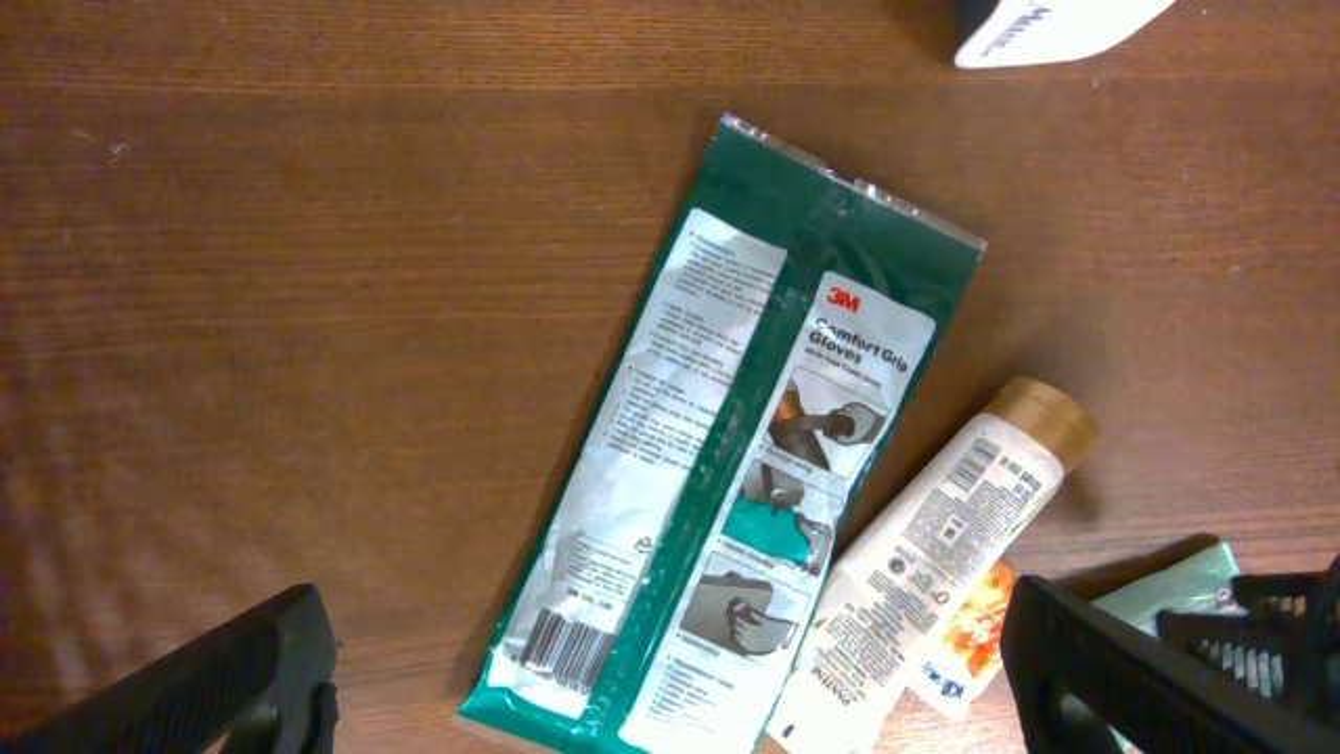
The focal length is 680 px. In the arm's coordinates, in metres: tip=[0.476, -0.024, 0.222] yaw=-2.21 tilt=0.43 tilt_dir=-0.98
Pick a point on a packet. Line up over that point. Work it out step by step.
Packet: pixel (811, 275)
Where the gripper would land: (596, 428)
Offset right in the image ≈ 0.099 m
Offset up in the image ≈ 0.071 m
Image right, in the arm's axes = (cos(yaw), sin(yaw)) = (cos(-2.21), sin(-2.21)) = (-0.597, -0.803)
Image up, in the arm's axes = (-sin(yaw), cos(yaw)) = (0.803, -0.597)
Move = offset right * image right + offset up * image up = 0.099 * (-0.597, -0.803) + 0.071 * (0.803, -0.597) = (-0.002, -0.122) m
Target = tip + move = (0.476, -0.024) + (-0.002, -0.122) = (0.474, -0.146) m
Length of the move = sqrt((-0.002)^2 + (-0.122)^2) = 0.122 m
Already lined up (within 0.02 m)? 0.122 >= 0.02, so no
